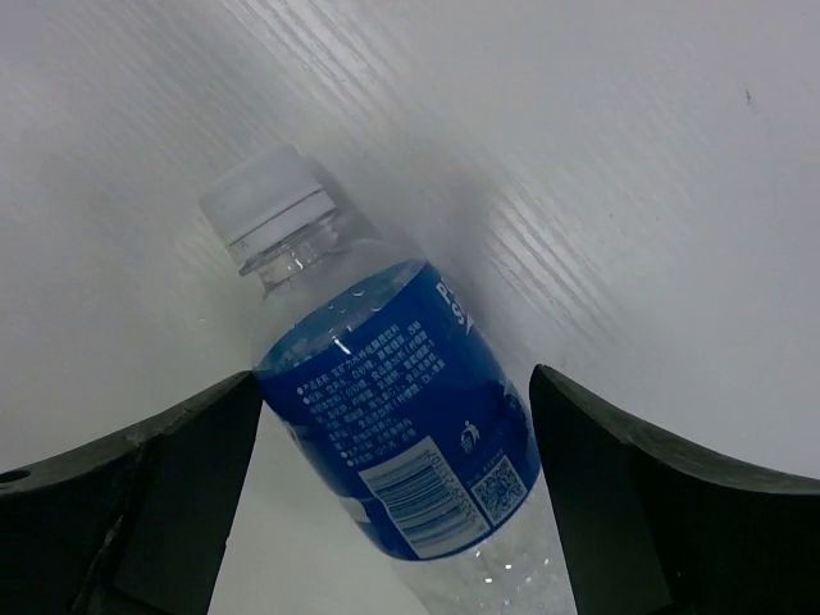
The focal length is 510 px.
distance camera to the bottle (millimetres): 121
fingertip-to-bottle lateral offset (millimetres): 2 left
